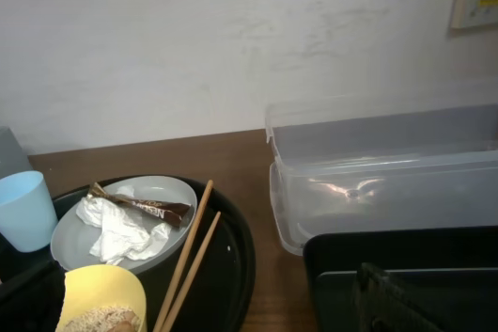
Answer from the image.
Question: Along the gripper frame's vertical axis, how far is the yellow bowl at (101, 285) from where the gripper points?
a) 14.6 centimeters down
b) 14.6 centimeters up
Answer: a

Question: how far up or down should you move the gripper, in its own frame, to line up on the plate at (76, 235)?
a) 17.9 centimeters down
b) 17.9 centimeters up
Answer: a

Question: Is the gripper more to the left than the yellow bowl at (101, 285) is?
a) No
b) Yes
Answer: a

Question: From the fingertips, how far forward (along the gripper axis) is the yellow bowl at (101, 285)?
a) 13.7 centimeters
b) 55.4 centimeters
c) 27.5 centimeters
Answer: a

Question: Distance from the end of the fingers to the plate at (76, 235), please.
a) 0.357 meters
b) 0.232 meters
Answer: a

